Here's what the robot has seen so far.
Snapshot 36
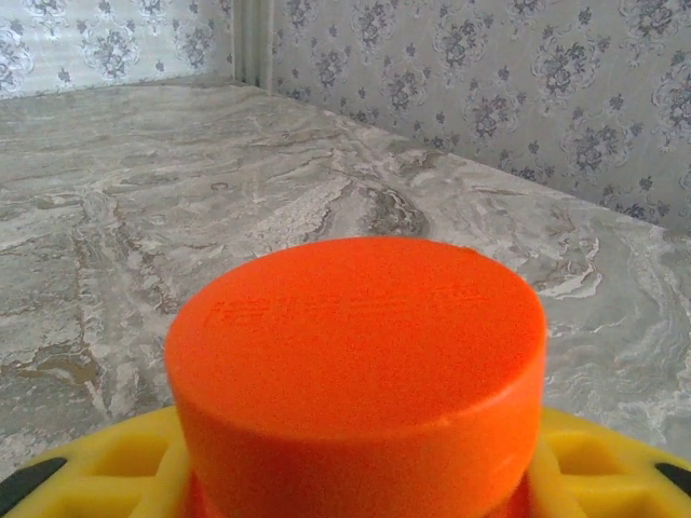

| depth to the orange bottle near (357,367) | 0.053 m |
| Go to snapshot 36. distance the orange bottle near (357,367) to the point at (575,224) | 0.358 m |
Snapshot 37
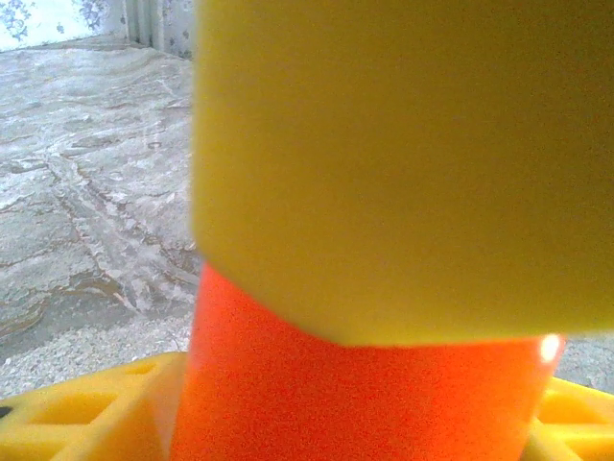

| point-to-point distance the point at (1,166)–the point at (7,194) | 0.039 m |
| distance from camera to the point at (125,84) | 0.455 m |
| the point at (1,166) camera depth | 0.294 m |
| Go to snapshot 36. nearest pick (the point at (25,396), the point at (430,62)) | the point at (25,396) |
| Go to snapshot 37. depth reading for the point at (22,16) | 0.466 m |
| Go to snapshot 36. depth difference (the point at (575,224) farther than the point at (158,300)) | 0.139 m |
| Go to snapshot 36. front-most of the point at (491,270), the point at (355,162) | the point at (491,270) |
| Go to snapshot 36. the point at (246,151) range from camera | 0.384 m |
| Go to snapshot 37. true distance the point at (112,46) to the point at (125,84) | 0.140 m |
